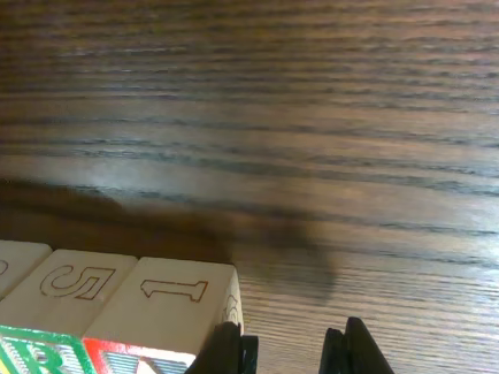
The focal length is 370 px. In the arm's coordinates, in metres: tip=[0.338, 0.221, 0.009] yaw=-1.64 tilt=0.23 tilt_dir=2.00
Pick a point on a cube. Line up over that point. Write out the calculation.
Cube: at (178, 297)
Spot straight below the gripper: (277, 294)
Gap right in the picture ≈ -0.024 m
Gap up in the picture ≈ 0.009 m
Picture right, in the arm's axes = (cos(yaw), sin(yaw)) = (cos(-1.64), sin(-1.64)) = (-0.069, -0.998)
Picture up, in the arm's axes = (-sin(yaw), cos(yaw)) = (0.998, -0.069)
Move = gap right × picture right + gap up × picture up = -0.024 × (-0.069, -0.998) + 0.009 × (0.998, -0.069) = (0.011, 0.023) m
New position = tip + move = (0.338, 0.221) + (0.011, 0.023) = (0.349, 0.244) m
Distance to move = √(0.011² + 0.023²) = 0.025 m
Already lined up (within 0.02 m)? 0.025 ≥ 0.02, so no
